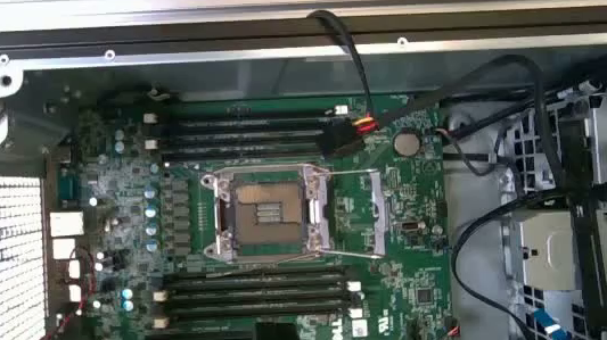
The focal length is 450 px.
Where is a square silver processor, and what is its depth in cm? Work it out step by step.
Pixel: (269, 218)
Edge pixels: (215, 216), (324, 211)
Span in pixels = √((324 − 215)² + (216 − 211)²) = 109 px
Real span ≈ 8.7 cm
Distance from the camera = focal length × real span ÷ span in pixels = 450 × 8.7 ÷ 109 = 35.9 cm
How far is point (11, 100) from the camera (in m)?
0.23
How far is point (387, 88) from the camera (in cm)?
33.5
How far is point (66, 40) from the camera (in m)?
0.21
